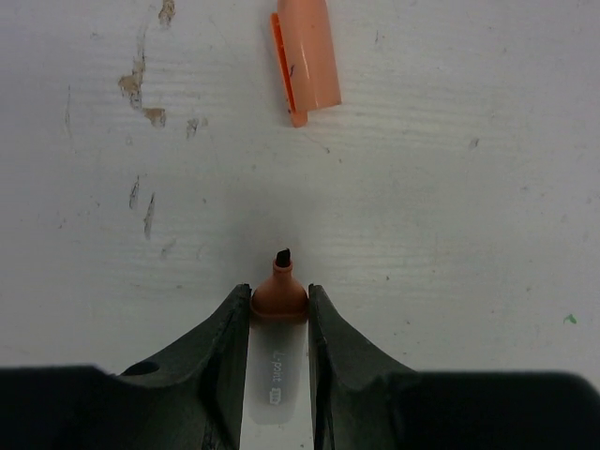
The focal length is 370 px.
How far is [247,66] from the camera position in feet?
0.461

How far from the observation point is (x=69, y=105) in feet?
0.452

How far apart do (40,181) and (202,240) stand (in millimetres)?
67

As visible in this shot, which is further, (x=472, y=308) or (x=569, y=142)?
(x=472, y=308)

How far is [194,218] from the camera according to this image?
0.511 feet

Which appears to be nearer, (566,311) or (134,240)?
(134,240)

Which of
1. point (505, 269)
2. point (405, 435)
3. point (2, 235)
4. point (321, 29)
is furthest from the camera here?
point (505, 269)

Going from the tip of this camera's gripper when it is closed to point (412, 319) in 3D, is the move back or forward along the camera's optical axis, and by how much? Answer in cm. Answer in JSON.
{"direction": "forward", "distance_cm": 3.4}

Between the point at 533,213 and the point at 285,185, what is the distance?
119mm

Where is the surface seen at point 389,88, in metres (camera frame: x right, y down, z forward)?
(0.034, -0.057, 0.148)

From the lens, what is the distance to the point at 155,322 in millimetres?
168

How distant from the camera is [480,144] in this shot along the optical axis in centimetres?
15.9

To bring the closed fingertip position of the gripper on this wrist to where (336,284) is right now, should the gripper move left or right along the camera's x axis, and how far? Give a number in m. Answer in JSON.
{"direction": "right", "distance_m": 0.022}

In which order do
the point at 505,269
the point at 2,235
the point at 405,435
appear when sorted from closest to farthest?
the point at 405,435 < the point at 2,235 < the point at 505,269

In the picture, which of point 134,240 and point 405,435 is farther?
point 134,240

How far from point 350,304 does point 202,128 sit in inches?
4.05

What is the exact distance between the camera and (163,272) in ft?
0.529

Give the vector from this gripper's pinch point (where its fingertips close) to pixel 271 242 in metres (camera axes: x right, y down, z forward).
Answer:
(-0.007, -0.018, 0.014)

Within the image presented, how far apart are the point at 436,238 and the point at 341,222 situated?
1.82 inches

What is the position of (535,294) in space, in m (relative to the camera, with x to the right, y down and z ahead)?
(0.118, 0.034, 0.186)

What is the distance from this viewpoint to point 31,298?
0.158 meters

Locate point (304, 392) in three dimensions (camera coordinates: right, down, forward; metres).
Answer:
(-0.001, 0.085, 0.188)

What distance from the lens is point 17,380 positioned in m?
0.033

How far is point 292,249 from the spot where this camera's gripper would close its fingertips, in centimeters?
2.2

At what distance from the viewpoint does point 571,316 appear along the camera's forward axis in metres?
0.192

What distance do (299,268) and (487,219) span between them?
0.297 ft

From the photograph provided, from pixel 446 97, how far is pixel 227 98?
0.090 m
